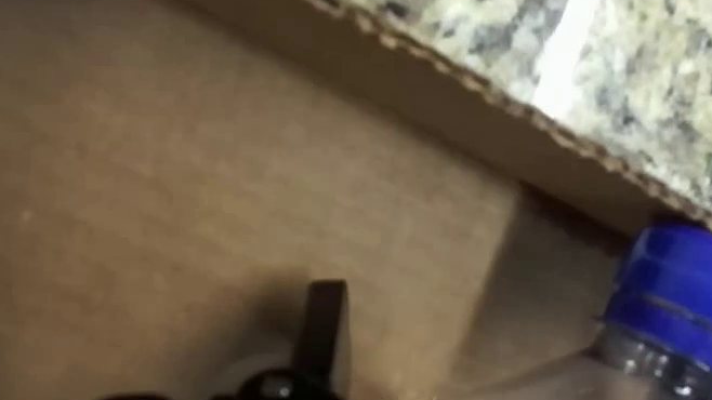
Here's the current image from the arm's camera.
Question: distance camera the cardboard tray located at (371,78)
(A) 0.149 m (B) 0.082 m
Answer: (A)

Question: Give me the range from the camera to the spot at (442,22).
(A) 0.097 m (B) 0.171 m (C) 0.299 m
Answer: (B)

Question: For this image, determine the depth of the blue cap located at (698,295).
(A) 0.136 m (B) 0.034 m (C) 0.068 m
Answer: (A)

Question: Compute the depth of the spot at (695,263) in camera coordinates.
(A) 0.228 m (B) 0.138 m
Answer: (B)

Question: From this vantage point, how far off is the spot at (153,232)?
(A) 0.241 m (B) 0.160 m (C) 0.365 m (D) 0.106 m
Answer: (B)

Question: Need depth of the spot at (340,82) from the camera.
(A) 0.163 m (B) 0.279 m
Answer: (A)

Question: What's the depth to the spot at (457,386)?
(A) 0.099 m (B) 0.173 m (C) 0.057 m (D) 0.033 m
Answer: (B)

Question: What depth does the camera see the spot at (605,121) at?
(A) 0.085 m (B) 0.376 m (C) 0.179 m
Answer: (C)

